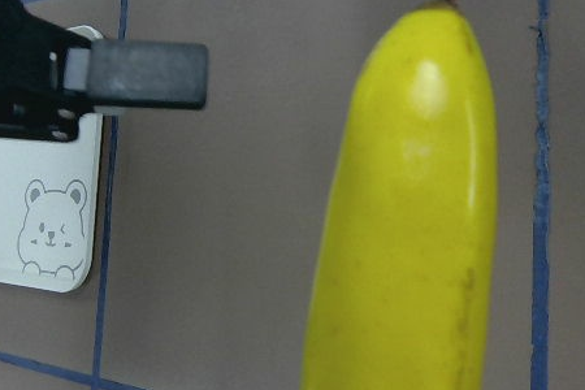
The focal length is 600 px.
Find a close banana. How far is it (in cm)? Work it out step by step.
Location: (393, 358)
Opposite edges: (324, 232), (492, 247)
Size in pixels = √((492 - 324)² + (247 - 232)²) = 169 px
True size ≈ 3.6 cm
Depth = focal length · true size / size in pixels = 600 · 3.6 / 169 = 12.8 cm
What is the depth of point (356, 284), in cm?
12.3
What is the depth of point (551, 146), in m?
0.374
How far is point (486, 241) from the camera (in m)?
0.123
